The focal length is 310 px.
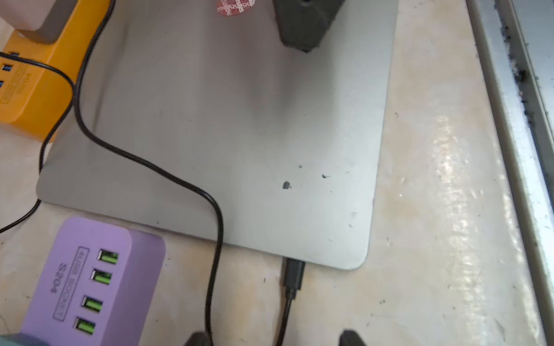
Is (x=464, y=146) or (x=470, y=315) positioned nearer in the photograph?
(x=470, y=315)

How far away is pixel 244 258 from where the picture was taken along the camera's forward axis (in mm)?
170

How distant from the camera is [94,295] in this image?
14.8 cm

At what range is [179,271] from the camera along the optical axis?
0.175 meters

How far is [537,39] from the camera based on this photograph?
6.74 inches

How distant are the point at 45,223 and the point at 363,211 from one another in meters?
0.207

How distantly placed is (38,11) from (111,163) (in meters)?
0.105

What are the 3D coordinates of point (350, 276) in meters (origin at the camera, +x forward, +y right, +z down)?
(0.157, 0.037, 0.049)

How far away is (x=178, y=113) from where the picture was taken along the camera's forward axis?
0.628 ft

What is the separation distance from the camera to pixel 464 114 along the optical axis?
0.557ft

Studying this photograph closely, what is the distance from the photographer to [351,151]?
16.2 centimetres

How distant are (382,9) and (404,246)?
12.8 centimetres

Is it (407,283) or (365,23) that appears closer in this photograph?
(407,283)

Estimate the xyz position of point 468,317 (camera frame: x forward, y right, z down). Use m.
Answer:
(0.143, 0.087, 0.062)

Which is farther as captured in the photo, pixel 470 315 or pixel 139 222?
pixel 139 222

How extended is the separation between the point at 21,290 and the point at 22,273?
0.035ft

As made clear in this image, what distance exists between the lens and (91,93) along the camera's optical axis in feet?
0.696

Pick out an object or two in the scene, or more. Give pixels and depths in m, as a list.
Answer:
- tabletop [458,188]: 0.159 m
